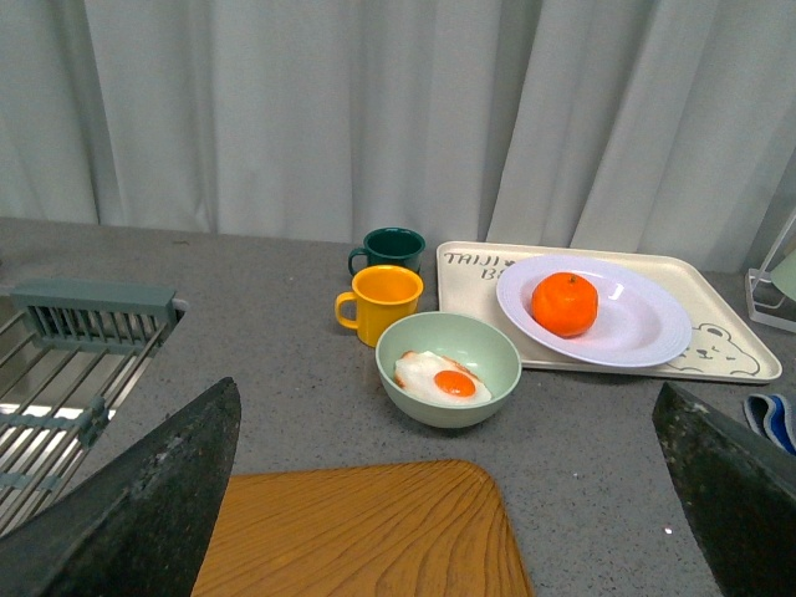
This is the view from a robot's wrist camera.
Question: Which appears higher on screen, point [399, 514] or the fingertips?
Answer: the fingertips

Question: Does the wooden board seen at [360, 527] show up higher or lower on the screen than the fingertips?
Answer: lower

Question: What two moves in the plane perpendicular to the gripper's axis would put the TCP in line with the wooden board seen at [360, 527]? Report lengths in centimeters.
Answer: 3.7 centimeters left, then 25.2 centimeters down

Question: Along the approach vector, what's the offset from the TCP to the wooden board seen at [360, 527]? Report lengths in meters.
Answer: 0.152 meters

